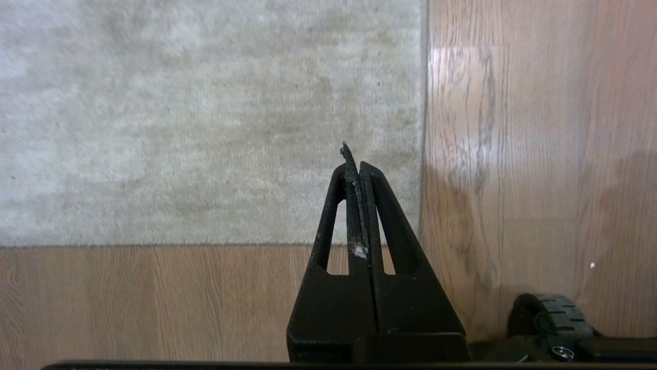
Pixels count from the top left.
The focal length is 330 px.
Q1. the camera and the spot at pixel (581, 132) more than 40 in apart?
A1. no

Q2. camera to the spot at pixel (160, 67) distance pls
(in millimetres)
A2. about 575 mm

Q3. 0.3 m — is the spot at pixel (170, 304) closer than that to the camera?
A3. no

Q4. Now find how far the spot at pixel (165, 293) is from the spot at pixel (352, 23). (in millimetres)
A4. about 587 mm

